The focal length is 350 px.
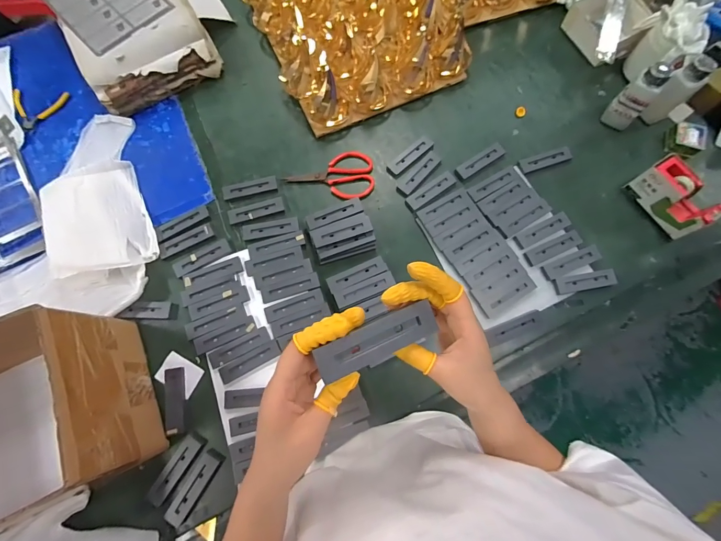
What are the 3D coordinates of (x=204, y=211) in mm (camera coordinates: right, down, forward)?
(-310, -117, 687)

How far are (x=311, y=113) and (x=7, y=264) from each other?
66.3 cm

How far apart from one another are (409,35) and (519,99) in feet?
0.911

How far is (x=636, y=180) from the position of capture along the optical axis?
0.650 meters

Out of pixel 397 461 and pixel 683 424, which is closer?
pixel 397 461

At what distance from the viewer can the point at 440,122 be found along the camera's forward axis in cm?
72.3

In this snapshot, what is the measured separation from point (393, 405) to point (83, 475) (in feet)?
1.385

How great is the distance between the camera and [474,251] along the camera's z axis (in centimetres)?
65.1

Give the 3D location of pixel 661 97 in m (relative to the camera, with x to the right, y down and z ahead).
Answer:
(0.564, -0.325, 0.648)

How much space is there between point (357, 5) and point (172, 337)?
793 mm

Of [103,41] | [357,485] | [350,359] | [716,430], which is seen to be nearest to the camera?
[350,359]

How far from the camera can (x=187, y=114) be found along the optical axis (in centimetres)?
75.2

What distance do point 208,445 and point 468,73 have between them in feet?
2.919

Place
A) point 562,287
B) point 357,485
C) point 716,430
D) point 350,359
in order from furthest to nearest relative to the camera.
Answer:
1. point 716,430
2. point 562,287
3. point 357,485
4. point 350,359

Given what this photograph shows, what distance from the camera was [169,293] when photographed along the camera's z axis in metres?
0.638

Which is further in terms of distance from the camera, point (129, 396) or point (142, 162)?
point (142, 162)

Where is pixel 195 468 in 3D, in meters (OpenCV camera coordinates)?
(-0.270, 0.323, 0.564)

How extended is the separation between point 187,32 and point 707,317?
1.904 metres

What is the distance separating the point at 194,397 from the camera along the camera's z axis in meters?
0.598

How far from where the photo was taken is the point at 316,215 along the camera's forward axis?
654 mm

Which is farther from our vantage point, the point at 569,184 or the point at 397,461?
the point at 569,184

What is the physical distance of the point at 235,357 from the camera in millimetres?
611

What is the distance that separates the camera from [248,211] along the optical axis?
26.96 inches
